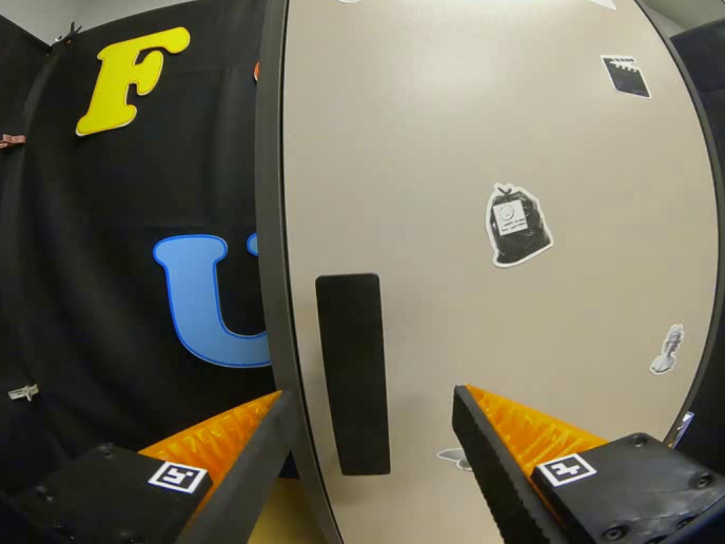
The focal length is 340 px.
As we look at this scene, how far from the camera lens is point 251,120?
1.949 ft

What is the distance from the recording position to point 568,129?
171 mm

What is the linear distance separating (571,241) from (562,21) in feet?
0.647

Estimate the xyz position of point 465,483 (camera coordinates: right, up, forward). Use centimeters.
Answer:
(7.4, -18.4, 20.4)

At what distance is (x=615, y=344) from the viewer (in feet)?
0.611

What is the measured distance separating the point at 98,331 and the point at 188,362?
215 mm

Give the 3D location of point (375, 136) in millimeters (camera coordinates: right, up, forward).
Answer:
(7, 86, 179)

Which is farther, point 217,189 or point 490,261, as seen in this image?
point 217,189

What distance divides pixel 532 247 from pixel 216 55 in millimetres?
777

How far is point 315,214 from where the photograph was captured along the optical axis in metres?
0.186

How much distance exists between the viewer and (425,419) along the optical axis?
19.8 centimetres

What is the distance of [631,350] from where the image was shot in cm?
18.6

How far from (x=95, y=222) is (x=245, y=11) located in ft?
2.172

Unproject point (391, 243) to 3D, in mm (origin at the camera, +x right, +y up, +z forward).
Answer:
(16, 18, 186)

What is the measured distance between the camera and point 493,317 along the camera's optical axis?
188 millimetres

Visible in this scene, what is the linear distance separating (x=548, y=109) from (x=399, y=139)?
0.101 metres

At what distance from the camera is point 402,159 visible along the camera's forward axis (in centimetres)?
18.0

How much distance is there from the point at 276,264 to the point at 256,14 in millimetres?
816

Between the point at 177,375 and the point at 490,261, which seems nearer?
the point at 490,261

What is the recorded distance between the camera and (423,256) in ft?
0.610

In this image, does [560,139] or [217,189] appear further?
[217,189]
